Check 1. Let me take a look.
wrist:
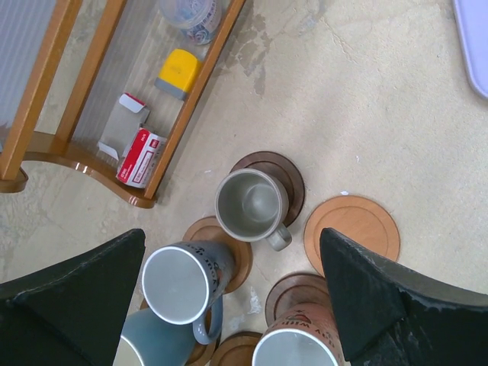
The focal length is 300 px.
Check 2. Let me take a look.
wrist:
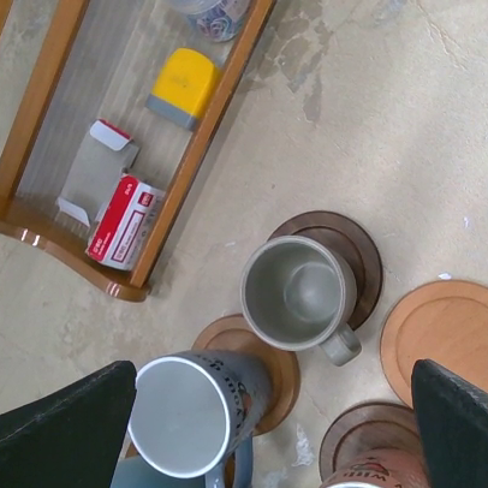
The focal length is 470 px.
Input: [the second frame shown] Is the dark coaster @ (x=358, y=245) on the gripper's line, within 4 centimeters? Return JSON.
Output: {"answer": false}
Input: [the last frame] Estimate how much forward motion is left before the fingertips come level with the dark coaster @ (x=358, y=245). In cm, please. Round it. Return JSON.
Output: {"answer_cm": 15}
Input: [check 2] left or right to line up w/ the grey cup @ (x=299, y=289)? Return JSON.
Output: {"answer": "right"}
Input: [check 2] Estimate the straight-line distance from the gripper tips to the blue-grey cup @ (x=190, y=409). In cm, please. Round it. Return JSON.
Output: {"answer_cm": 14}
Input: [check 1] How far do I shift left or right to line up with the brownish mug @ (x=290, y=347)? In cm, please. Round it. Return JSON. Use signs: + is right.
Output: {"right_cm": 4}
